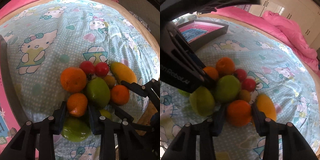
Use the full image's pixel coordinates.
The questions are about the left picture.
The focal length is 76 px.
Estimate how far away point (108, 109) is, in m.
0.138
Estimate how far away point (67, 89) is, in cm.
11.5
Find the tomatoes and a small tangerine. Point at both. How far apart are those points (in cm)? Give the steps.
Tomatoes: at (87, 67), depth ≈ 13.3 cm
Small tangerine: at (77, 104), depth ≈ 10.4 cm
Difference in the image plane ≈ 6.1 cm
Depth difference = 13.3 − 10.4 = 2.9 cm
Straight-line distance = √(difference in the image plane² + depth difference²) = √(6.1² + 2.9²) = 6.8 cm
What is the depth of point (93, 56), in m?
0.157
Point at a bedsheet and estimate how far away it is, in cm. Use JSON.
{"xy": [67, 37], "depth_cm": 15.3}
